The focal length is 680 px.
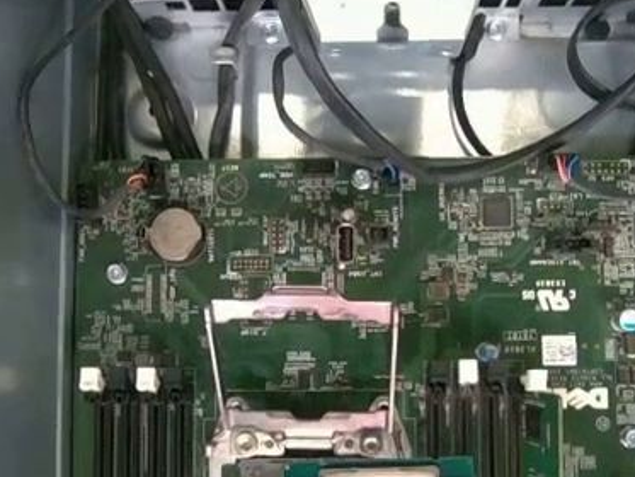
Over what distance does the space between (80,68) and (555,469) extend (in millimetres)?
231

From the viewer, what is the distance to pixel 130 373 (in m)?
0.244

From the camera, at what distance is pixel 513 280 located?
10.00 inches

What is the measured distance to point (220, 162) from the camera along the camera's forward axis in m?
0.268

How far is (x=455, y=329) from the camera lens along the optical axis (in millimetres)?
252

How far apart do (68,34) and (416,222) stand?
14.3 cm

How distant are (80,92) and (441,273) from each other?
15.9 centimetres

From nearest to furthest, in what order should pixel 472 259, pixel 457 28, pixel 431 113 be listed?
pixel 457 28, pixel 472 259, pixel 431 113

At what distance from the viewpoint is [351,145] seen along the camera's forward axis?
0.276 m

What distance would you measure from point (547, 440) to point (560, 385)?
35 millimetres

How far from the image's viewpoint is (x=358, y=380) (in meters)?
0.252

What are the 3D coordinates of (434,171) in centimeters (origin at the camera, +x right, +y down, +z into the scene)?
(4.3, -2.4, 24.7)

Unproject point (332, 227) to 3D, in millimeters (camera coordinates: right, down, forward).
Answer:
(6, -4, 261)

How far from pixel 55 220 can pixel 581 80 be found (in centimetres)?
20.2

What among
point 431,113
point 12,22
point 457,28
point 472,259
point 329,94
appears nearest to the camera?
point 457,28

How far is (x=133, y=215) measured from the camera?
267 mm

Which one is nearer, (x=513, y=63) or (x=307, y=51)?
(x=307, y=51)

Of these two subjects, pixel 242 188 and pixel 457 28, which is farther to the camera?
pixel 242 188

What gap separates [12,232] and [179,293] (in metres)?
0.064

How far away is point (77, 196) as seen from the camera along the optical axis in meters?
0.260

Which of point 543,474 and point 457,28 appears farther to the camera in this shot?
point 543,474

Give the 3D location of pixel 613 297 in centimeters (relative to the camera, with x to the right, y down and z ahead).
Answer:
(11.2, 2.2, 25.1)

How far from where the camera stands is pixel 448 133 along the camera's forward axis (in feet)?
0.910
